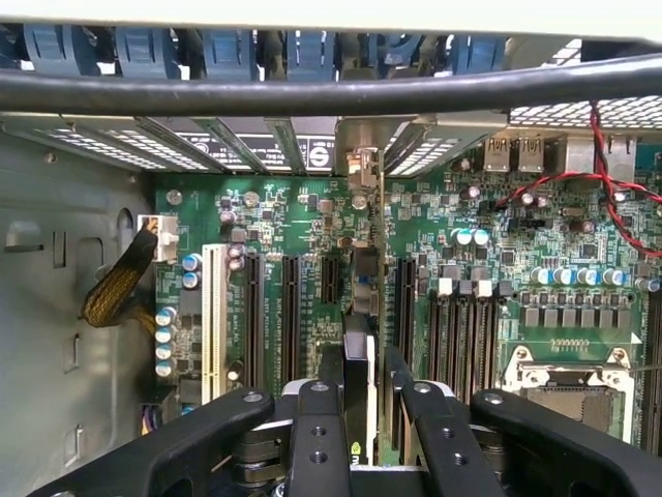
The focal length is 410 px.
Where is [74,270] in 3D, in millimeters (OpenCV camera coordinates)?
(-104, 7, 164)

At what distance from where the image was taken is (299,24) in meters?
0.068

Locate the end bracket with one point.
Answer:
[363, 166]

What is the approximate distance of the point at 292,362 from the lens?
22.1 cm

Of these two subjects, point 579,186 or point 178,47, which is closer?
point 178,47

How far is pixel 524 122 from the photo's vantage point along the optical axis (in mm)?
180

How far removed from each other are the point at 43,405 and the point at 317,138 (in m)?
0.169

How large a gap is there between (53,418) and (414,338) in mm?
168

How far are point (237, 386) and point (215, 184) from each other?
0.365ft

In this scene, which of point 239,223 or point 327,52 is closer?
point 327,52

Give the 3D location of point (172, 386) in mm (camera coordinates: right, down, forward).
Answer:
(-86, 73, 220)

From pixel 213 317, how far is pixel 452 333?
128mm

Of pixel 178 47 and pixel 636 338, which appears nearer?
pixel 178 47

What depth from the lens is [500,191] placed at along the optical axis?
22.1 cm

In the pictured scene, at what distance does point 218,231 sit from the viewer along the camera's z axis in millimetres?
222

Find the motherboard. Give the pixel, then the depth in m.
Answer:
(497, 239), 0.223 m

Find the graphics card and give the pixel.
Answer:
(361, 300)

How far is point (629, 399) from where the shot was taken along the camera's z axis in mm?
227

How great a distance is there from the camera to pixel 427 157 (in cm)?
15.8

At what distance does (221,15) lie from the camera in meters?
0.067
